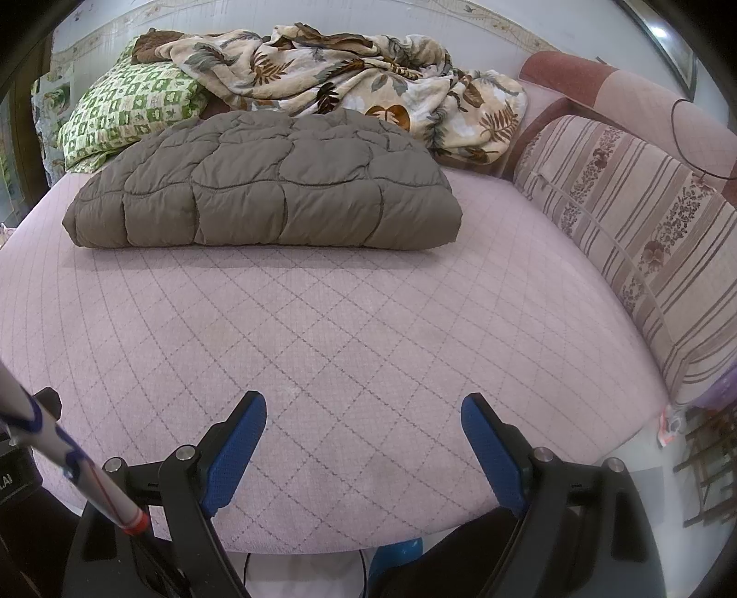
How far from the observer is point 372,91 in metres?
0.515

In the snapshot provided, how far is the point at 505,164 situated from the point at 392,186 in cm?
63.5

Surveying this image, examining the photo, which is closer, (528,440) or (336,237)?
(528,440)

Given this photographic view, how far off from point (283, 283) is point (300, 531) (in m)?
0.228

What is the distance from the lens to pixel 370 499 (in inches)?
6.62

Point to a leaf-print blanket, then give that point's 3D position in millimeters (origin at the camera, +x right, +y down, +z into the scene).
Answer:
(350, 78), at (-33, -569, 495)

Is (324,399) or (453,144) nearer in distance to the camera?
(324,399)

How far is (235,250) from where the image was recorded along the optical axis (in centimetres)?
30.3

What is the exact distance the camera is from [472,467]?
0.192 meters

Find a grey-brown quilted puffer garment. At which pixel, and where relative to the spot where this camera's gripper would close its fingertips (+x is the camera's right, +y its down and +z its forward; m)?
[272,193], offset (-0.093, -0.161, 0.125)

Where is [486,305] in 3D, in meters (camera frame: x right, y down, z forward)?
(0.144, -0.015, 0.313)

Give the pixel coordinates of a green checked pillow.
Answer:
(129,111)

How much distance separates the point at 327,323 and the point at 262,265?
4.23 inches

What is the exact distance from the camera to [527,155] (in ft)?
2.037

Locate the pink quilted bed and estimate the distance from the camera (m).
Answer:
[323, 322], 0.256 m

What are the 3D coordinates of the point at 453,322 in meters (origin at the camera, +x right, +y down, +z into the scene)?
(0.092, 0.005, 0.285)

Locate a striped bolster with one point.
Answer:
(645, 239)

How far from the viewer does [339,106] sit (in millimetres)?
521

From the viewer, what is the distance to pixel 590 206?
451mm

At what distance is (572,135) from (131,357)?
0.963 metres

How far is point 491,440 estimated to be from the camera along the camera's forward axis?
3.28 inches
